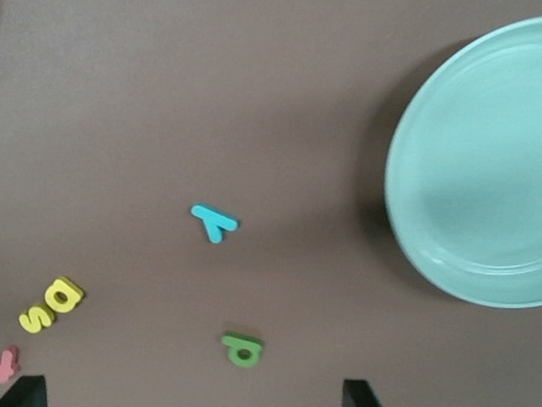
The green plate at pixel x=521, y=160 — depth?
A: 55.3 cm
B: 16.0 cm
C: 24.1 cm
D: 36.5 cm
D
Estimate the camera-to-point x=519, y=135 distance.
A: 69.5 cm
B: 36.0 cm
B
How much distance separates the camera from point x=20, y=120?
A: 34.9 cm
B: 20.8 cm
A
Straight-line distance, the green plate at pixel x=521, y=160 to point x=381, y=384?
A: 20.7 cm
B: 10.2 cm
A
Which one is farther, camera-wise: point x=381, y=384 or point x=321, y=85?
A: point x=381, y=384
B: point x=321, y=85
A
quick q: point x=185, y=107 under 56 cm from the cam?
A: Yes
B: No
A
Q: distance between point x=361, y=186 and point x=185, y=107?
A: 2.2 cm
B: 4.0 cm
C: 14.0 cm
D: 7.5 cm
C
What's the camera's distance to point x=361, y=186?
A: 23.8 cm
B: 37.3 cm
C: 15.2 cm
B
